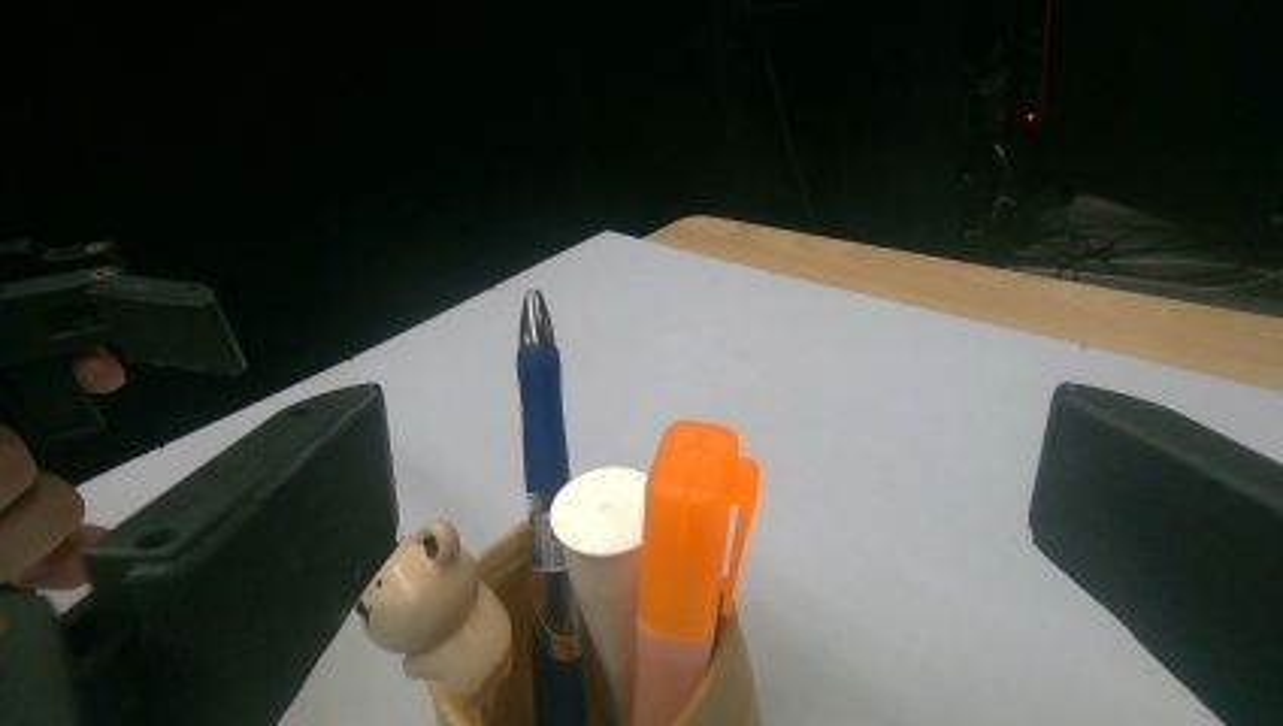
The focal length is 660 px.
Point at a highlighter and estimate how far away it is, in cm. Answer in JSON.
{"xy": [700, 482], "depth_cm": 11.6}
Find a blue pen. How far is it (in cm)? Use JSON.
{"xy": [558, 648], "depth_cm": 16.6}
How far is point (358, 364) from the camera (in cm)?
47.8
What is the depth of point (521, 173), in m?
1.124
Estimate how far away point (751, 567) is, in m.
0.252
